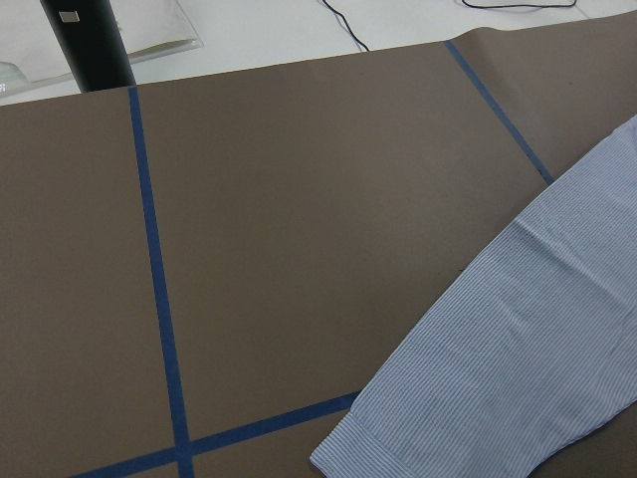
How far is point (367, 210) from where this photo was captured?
449 mm

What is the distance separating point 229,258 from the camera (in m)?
0.410

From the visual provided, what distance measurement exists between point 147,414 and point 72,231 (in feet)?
0.601

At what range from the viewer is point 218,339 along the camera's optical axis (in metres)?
0.369

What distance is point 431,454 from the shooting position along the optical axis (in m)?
0.328

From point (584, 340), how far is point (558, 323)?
0.078ft

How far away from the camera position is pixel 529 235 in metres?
0.441

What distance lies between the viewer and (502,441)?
337mm

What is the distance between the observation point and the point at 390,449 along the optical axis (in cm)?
33.0

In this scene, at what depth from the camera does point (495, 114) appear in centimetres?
53.7

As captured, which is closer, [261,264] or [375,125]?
[261,264]

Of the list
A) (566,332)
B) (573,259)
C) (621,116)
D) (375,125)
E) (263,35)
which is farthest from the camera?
(263,35)

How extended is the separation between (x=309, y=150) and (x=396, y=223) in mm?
123

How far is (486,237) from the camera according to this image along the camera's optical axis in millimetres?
441

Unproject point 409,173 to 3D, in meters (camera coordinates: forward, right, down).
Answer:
(0.479, 0.094, -0.070)

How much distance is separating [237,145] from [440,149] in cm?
21.7

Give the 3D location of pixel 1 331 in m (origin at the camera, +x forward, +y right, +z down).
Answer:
(0.360, -0.248, 0.070)

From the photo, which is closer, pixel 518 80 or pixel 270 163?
pixel 270 163

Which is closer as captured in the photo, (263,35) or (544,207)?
(544,207)

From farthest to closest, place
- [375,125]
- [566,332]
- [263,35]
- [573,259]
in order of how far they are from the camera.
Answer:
[263,35] > [375,125] > [573,259] > [566,332]

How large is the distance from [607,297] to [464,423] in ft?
0.617

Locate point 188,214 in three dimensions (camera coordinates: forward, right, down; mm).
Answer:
(432, -122, -25)

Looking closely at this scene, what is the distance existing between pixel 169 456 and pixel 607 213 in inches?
17.98
